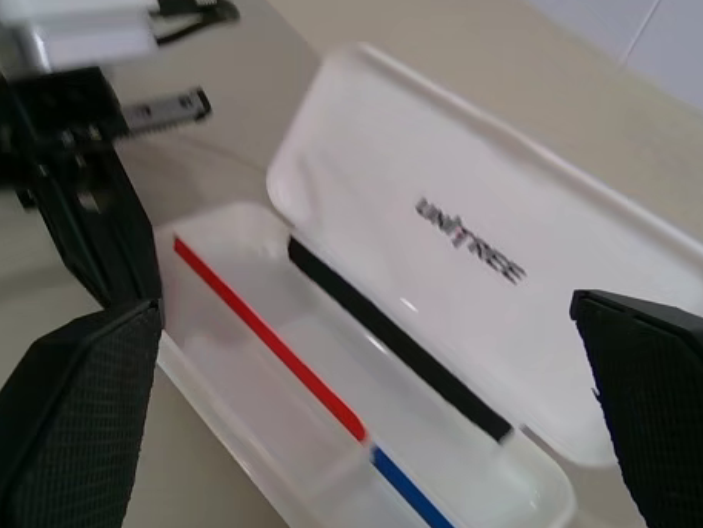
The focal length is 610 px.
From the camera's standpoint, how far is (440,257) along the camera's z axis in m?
0.259

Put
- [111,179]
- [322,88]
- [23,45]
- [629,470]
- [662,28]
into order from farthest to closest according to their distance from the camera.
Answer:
[662,28], [322,88], [111,179], [23,45], [629,470]

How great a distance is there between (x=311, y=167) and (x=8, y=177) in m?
0.131

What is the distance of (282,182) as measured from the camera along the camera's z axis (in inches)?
11.80

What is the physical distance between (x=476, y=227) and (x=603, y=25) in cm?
53.1

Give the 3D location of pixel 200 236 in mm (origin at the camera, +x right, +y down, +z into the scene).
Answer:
(-74, -14, 294)

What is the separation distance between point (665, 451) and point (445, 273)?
182 millimetres

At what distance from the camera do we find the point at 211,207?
311 millimetres

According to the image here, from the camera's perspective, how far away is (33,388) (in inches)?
2.58

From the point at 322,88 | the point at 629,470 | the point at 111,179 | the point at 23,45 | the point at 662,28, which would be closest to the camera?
the point at 629,470

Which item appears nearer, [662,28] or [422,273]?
[422,273]

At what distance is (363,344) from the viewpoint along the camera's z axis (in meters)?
0.280

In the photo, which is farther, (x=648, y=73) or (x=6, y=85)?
(x=648, y=73)

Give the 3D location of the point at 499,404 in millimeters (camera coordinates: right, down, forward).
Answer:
(59, 56, 244)

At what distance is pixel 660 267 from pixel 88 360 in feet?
0.656

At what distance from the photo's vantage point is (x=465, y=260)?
0.829 ft

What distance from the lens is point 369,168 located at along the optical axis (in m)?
0.275

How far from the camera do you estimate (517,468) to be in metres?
0.246

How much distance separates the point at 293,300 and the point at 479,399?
0.313 feet

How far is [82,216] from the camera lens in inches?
8.41

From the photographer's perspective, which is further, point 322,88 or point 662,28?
point 662,28

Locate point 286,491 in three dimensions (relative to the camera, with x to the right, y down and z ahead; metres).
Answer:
(-0.021, 0.073, 0.193)
